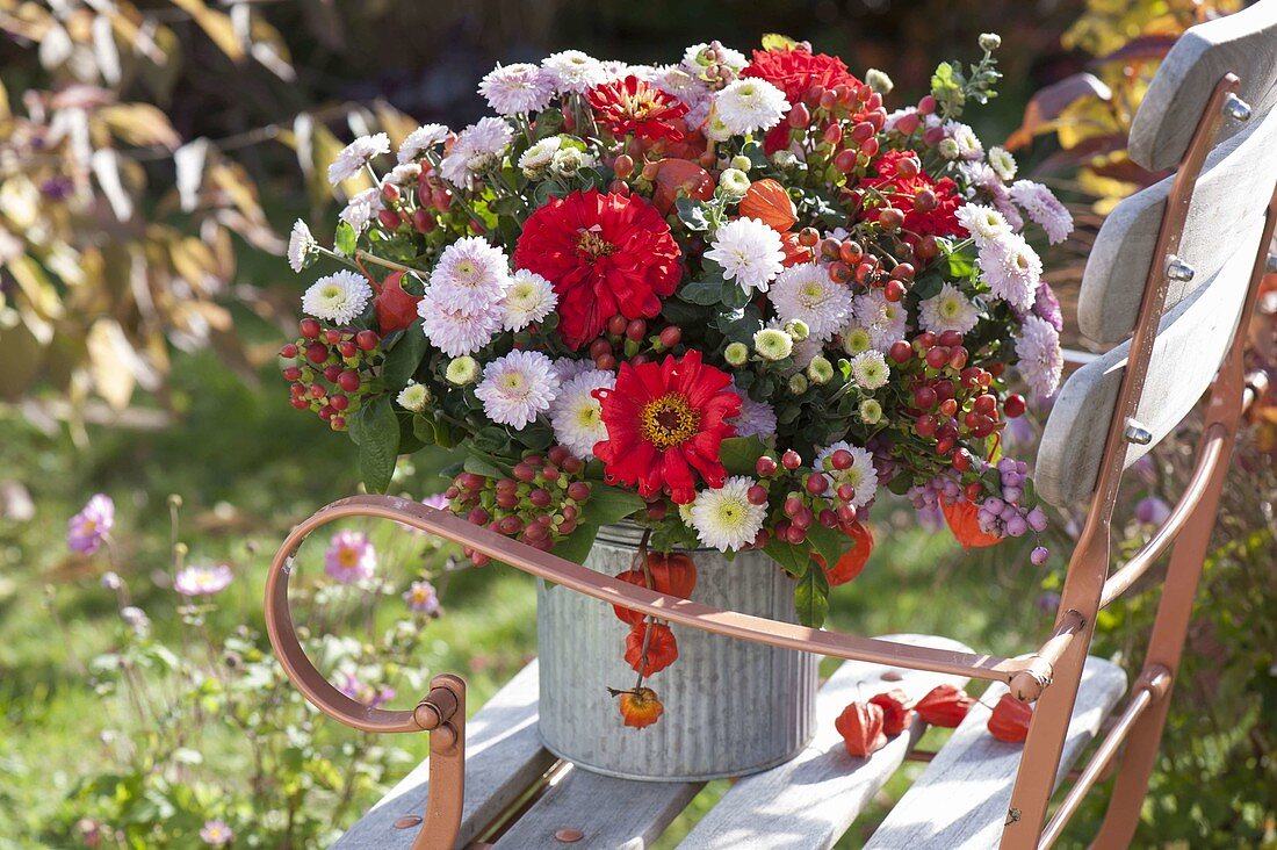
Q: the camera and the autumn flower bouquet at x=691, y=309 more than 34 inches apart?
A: Yep
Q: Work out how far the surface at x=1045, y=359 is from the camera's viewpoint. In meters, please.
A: ~1.353 meters
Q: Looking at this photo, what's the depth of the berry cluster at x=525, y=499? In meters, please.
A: ~1.257 meters
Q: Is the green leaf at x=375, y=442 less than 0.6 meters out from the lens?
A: Nope
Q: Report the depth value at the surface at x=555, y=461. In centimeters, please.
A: ~126.5 centimeters
